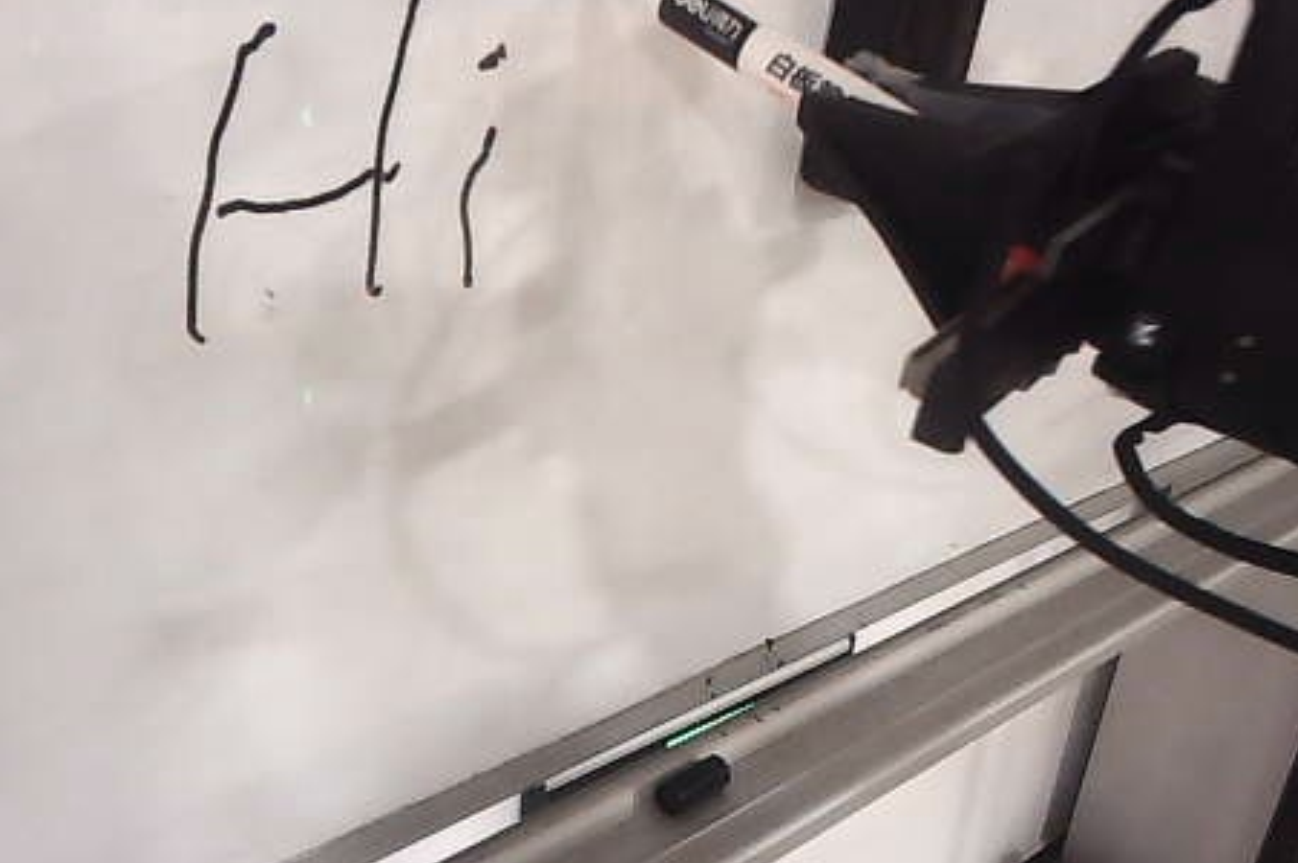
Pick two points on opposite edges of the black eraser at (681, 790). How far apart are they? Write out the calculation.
Real span ≈ 3.5 cm
Edge pixels: (656, 804), (725, 769)
Span in pixels = sqrt((725 - 656)^2 + (804 - 769)^2) = 77 px
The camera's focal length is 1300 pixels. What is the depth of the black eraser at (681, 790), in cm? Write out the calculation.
Depth = focal length * real span / span in pixels = 1300 * 3.5 / 77 = 59.1 cm
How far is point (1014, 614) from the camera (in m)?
0.704
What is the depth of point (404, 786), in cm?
47.3
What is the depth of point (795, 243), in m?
0.481
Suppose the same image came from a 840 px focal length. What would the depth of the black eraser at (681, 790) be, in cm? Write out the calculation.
Depth = focal length * real span / span in pixels = 840 * 3.5 / 77 = 38.2 cm
